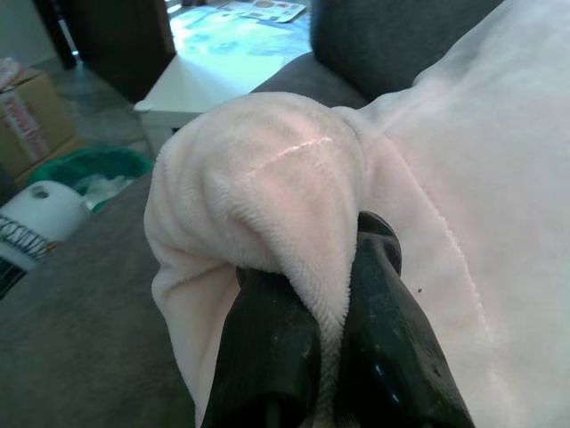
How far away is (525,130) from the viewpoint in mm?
119

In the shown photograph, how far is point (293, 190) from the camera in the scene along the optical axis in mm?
62

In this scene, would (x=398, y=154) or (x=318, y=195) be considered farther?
(x=398, y=154)

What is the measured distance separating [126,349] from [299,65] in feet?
1.597

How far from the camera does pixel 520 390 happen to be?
0.084m

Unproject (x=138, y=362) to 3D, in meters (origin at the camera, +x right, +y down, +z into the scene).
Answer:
(-0.105, 0.107, 0.251)

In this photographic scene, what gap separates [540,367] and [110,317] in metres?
0.266

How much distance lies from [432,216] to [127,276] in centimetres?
25.3

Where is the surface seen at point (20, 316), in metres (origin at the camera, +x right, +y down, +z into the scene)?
(-0.201, 0.080, 0.268)

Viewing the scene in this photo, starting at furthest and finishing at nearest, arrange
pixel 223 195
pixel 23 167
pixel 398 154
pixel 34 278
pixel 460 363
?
pixel 23 167 > pixel 34 278 > pixel 398 154 > pixel 460 363 > pixel 223 195

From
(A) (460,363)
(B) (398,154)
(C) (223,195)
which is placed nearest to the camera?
(C) (223,195)

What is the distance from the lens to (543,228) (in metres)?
0.101

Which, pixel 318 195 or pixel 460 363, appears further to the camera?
pixel 460 363

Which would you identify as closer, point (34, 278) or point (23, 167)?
point (34, 278)

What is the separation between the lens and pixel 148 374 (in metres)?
0.249

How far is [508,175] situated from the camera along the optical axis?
0.110 metres

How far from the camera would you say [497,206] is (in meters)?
0.106

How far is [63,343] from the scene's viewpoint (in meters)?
0.252

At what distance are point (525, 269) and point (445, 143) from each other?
0.046 meters

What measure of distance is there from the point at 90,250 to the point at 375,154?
277 millimetres

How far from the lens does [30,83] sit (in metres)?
0.842

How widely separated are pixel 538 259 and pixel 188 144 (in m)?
0.096

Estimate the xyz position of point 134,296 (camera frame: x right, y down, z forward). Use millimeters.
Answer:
(-118, 66, 276)
